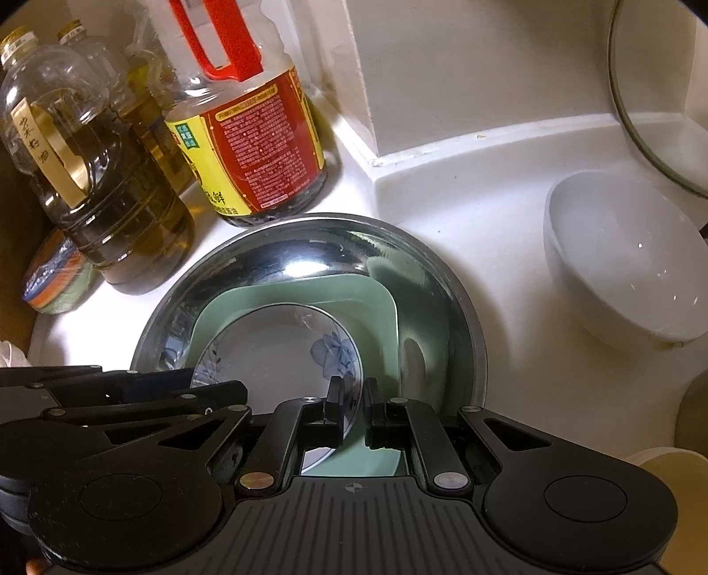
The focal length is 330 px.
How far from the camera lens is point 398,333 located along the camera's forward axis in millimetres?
181

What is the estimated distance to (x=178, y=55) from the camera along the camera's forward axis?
0.162 meters

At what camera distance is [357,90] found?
18.1 cm

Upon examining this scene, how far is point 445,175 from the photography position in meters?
0.215

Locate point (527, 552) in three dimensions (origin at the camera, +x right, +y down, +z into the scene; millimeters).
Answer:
(27, 38, 35)

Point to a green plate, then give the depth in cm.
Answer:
(376, 310), 19.6 cm

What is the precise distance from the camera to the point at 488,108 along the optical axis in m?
0.193

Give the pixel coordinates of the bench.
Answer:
[487,212]

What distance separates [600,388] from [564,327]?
1.80 inches

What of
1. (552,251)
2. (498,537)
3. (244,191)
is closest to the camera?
(498,537)

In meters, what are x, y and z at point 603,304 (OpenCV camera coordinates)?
(0.112, -0.001, 0.115)

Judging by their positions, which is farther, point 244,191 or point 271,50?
point 244,191

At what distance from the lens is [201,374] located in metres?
0.172

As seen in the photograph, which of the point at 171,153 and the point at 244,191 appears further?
the point at 171,153

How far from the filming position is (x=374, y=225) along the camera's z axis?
20.3cm

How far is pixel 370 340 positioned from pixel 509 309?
3.56 inches

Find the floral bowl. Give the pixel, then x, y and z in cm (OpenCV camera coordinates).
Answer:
(275, 350), at (-4.1, 2.4, 17.7)

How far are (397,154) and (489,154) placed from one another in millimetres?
70

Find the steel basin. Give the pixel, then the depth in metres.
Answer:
[469, 336], 0.149 metres

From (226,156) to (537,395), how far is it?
25.8 centimetres

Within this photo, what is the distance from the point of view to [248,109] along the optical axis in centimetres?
19.1
